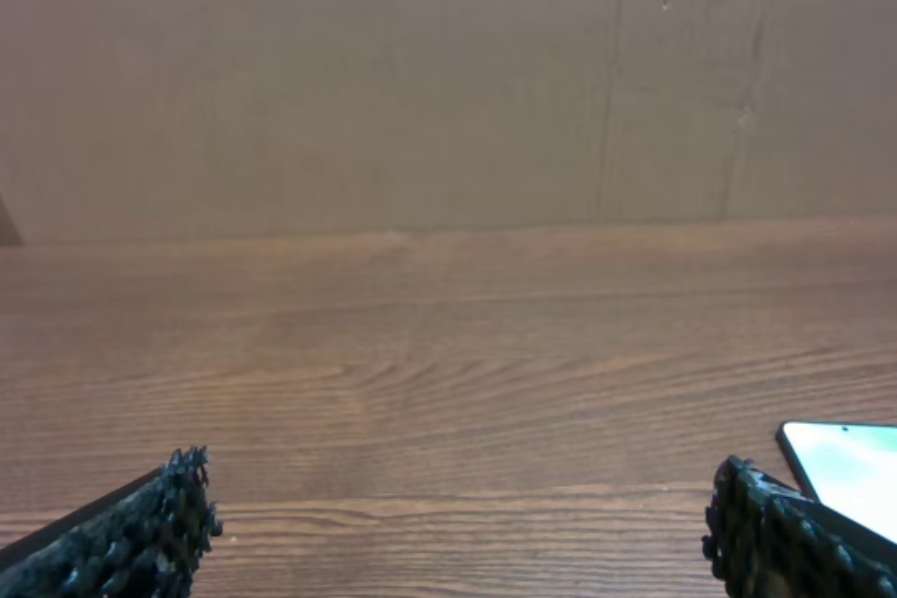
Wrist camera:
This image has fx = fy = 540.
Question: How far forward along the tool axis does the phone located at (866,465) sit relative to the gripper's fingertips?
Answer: 155 millimetres.

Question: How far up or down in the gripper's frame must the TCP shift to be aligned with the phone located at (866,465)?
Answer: Down 140 millimetres.

